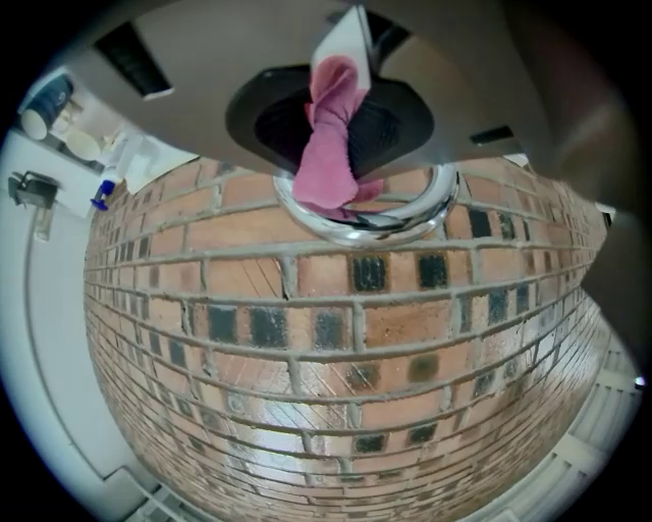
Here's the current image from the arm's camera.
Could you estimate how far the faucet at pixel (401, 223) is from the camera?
Roughly 80 mm.
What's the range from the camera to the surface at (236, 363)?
Roughly 162 mm.
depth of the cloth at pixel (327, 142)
Roughly 84 mm.
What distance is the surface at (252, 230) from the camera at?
Roughly 184 mm.
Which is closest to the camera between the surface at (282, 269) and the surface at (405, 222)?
The surface at (405, 222).
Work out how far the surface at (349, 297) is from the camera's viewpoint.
Roughly 164 mm.
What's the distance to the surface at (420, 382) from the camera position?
Roughly 143 mm.
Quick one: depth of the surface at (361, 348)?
Roughly 155 mm.
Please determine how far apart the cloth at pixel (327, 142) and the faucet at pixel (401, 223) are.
Roughly 70 mm.
